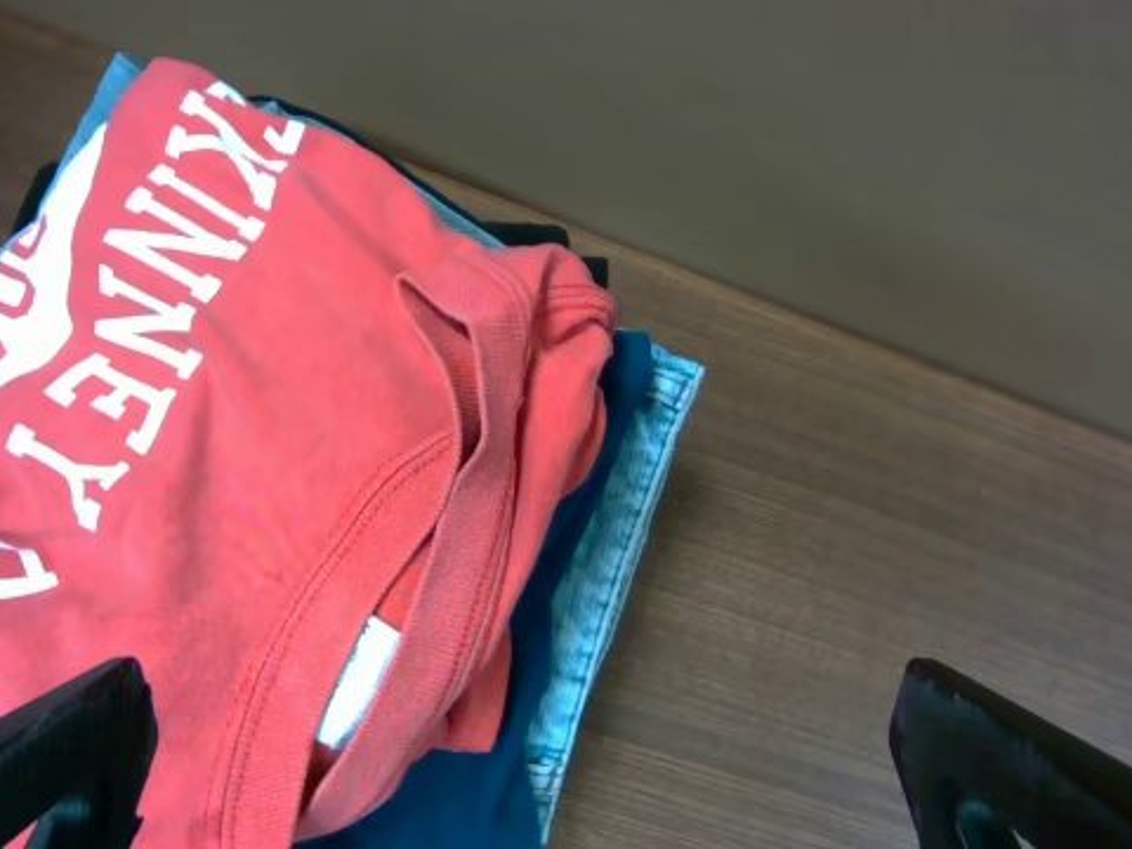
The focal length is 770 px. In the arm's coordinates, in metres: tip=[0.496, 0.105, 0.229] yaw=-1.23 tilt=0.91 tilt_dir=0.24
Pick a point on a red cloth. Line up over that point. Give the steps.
Red cloth: pixel (331, 420)
Spot straight below the gripper: (463, 750)
Error right in the picture ≈ -0.044 m
Error up in the picture ≈ 0.083 m
Picture right, in the arm's axes = (cos(yaw), sin(yaw)) = (cos(-1.23), sin(-1.23)) = (0.334, -0.942)
Picture up, in the arm's axes = (-sin(yaw), cos(yaw)) = (0.942, 0.334)
Move = error right × picture right + error up × picture up = -0.044 × (0.334, -0.942) + 0.083 × (0.942, 0.334) = (0.063, 0.069) m
Goal = tip + move = (0.496, 0.105) + (0.063, 0.069) = (0.559, 0.174) m
Length of the move = √(0.063² + 0.069²) = 0.093 m
Already lined up (within 0.02 m)? 0.093 ≥ 0.02, so no
